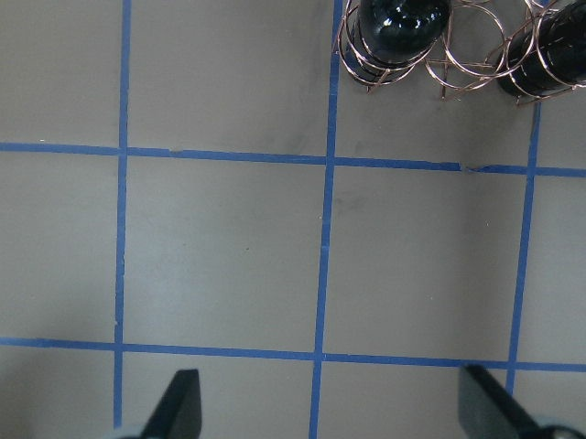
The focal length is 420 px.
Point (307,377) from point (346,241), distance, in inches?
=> 6.9 in
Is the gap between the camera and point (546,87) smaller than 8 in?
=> no
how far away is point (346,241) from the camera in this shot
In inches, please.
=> 19.9 in
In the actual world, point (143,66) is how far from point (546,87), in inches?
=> 17.0 in
